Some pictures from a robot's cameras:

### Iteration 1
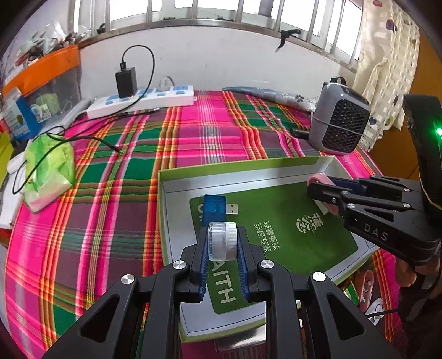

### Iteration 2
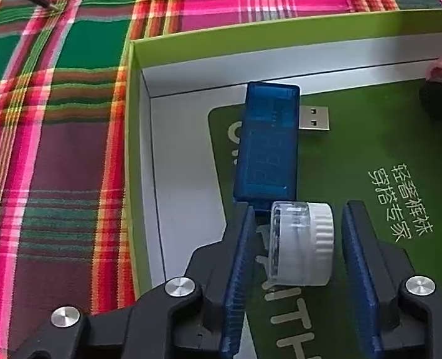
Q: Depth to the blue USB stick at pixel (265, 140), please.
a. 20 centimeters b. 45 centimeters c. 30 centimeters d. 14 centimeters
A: d
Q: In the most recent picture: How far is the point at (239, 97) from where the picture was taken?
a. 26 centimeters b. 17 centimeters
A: b
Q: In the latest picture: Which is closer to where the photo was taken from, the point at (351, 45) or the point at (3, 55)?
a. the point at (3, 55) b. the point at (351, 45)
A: b
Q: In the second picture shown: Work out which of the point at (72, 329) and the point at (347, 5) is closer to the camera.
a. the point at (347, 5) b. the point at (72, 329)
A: b
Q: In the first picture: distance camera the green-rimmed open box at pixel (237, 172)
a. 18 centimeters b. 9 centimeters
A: a
